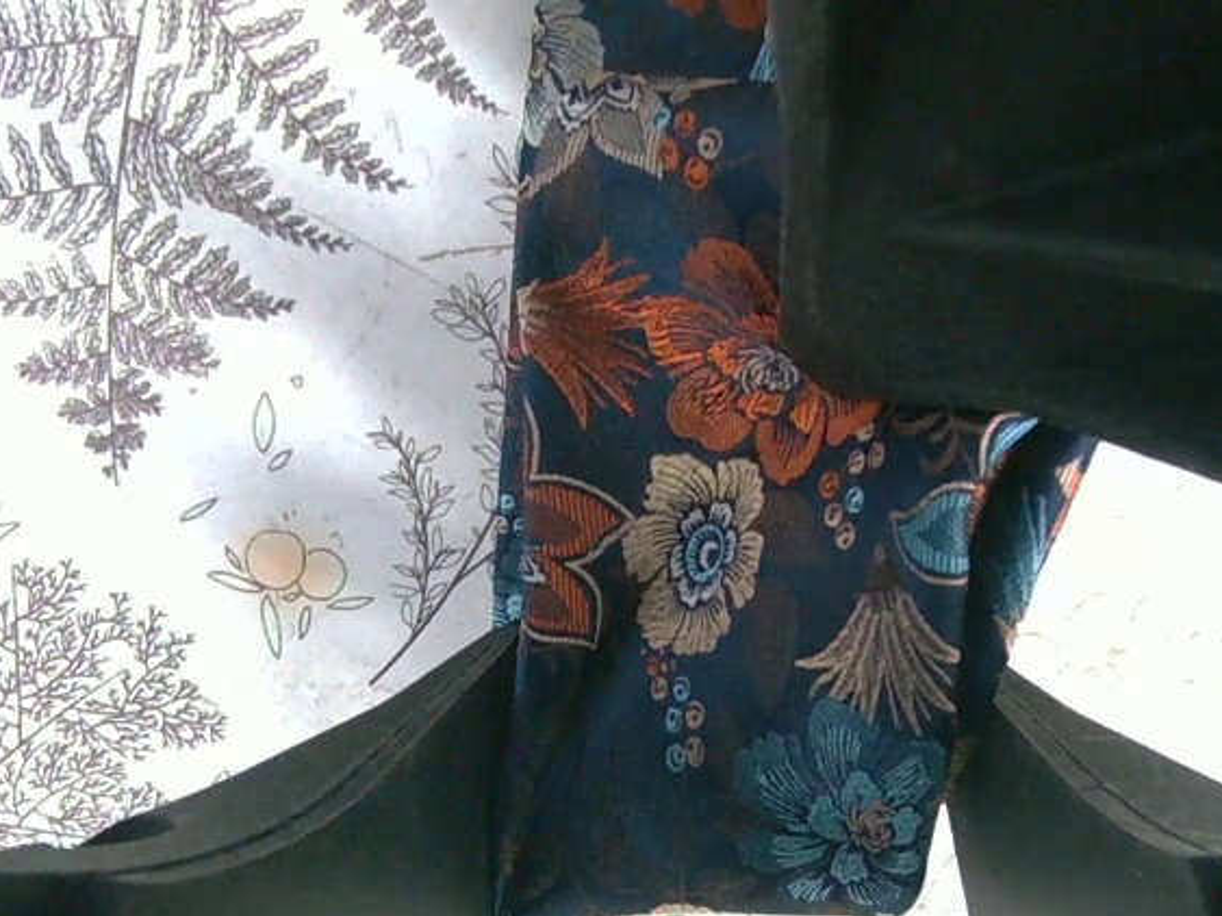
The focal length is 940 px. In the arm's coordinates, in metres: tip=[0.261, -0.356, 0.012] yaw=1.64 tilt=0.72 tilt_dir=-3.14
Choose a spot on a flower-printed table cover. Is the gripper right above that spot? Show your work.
Flower-printed table cover: at (170, 194)
Where the gripper would land: (733, 648)
Error right in the image ≈ -0.084 m
Error up in the image ≈ 0.069 m
Image right, in the arm's axes = (cos(yaw), sin(yaw)) = (cos(1.64), sin(1.64)) = (-0.069, 0.998)
Image up, in the arm's axes = (-sin(yaw), cos(yaw)) = (-0.998, -0.069)
Move = error right * image right + error up * image up = -0.084 * (-0.069, 0.998) + 0.069 * (-0.998, -0.069) = (-0.063, -0.089) m
Goal = tip + move = (0.261, -0.356) + (-0.063, -0.089) = (0.198, -0.445) m
Length of the move = sqrt((-0.063)^2 + (-0.089)^2) = 0.109 m
Lined up (within 0.02 m)? 0.109 >= 0.02, so no
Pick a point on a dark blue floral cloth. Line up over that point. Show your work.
Dark blue floral cloth: at (778, 537)
Where the gripper would land: (733, 648)
Error right in the image ≈ 0.003 m
Error up in the image ≈ 0.025 m
Image right, in the arm's axes = (cos(yaw), sin(yaw)) = (cos(1.64), sin(1.64)) = (-0.069, 0.998)
Image up, in the arm's axes = (-sin(yaw), cos(yaw)) = (-0.998, -0.069)
Move = error right * image right + error up * image up = 0.003 * (-0.069, 0.998) + 0.025 * (-0.998, -0.069) = (-0.025, 0.001) m
Goal = tip + move = (0.261, -0.356) + (-0.025, 0.001) = (0.236, -0.355) m
Length of the move = sqrt((-0.025)^2 + 0.001^2) = 0.025 m
Lined up to begin with (within 0.02 m)? 0.025 >= 0.02, so no
